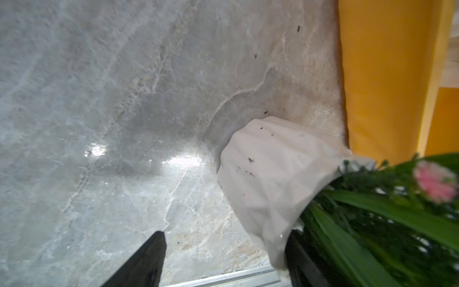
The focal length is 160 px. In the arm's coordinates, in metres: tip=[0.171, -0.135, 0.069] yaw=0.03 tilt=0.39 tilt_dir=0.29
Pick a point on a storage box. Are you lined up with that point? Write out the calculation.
Storage box: at (372, 74)
Where the gripper would land: (203, 183)
Error right in the picture ≈ 0.131 m
Error up in the picture ≈ 0.084 m
Picture right, in the arm's axes = (cos(yaw), sin(yaw)) = (cos(0.03), sin(0.03)) = (1.000, 0.030)
Picture up, in the arm's axes = (-sin(yaw), cos(yaw)) = (-0.030, 1.000)
Move = error right × picture right + error up × picture up = 0.131 × (1.000, 0.030) + 0.084 × (-0.030, 1.000) = (0.128, 0.088) m
Target = tip + move = (0.171, -0.135) + (0.128, 0.088) = (0.299, -0.047) m
Distance to move = √(0.128² + 0.088²) = 0.155 m
Lined up (within 0.02 m)? 0.155 ≥ 0.02, so no
